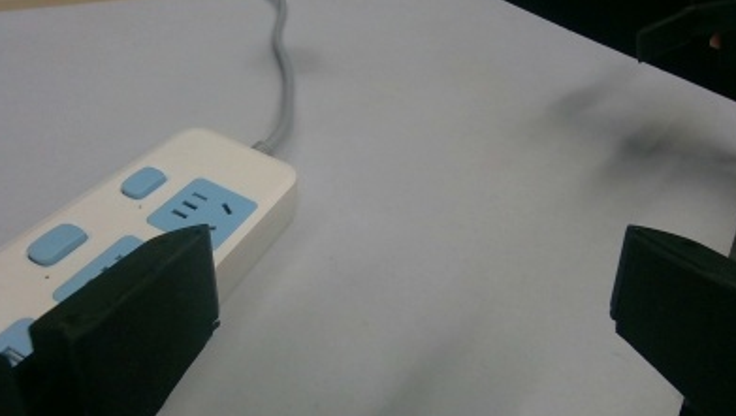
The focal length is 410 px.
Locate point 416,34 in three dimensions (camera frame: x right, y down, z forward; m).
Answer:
(0.052, -0.182, 0.429)

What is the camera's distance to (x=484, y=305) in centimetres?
20.8

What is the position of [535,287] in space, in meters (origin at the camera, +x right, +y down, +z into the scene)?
(0.092, 0.043, 0.221)

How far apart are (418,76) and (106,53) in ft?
0.815

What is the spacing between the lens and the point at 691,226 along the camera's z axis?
281mm

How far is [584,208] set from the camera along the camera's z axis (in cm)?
27.6

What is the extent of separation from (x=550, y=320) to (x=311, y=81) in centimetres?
24.6

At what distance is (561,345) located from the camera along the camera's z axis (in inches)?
7.81

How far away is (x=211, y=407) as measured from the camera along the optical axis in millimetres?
156

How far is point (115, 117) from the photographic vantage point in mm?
259

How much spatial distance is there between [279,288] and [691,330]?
163 millimetres

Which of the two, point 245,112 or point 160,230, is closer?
point 160,230

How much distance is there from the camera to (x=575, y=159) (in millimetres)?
316

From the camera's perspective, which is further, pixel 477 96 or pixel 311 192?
pixel 477 96

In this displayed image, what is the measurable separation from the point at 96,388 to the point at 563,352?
19.8cm

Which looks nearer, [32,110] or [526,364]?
[526,364]

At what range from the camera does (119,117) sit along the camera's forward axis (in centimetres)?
26.0

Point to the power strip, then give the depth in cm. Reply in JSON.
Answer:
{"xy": [155, 219], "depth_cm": 17.4}
